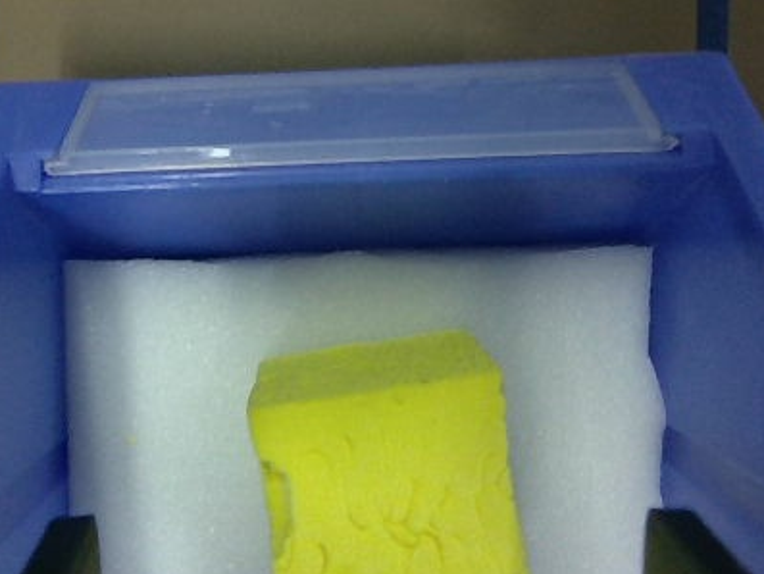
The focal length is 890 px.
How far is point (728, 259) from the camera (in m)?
0.211
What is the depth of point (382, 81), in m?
0.243
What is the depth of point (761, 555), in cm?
20.2
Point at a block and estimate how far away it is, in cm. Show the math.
Location: (399, 501)
Edges: (272, 518), (512, 486)
Span in the image = √((512 - 272)² + (518 - 486)²) = 242 px
Actual span ≈ 5.4 cm
Depth = focal length × actual span / span in the image = 890 × 5.4 / 242 = 19.9 cm
